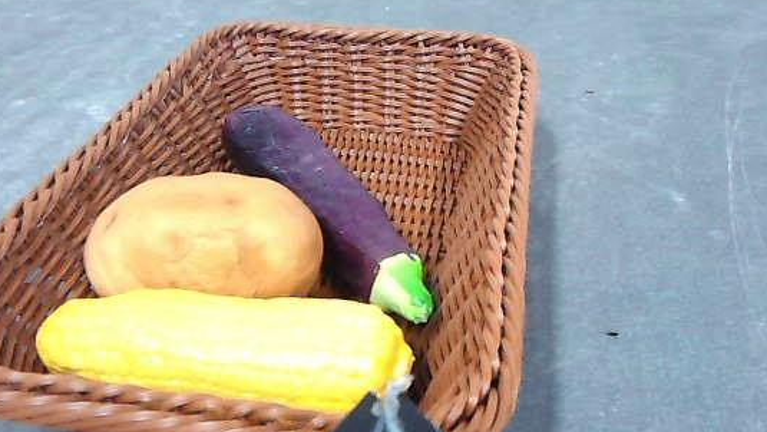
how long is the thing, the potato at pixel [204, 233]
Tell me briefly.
Around 88 mm, longest side.
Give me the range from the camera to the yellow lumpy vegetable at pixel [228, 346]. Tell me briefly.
Estimated at 214 mm.
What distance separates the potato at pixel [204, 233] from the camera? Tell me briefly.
Roughly 234 mm.
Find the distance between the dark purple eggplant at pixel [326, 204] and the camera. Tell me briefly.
281 mm or so.
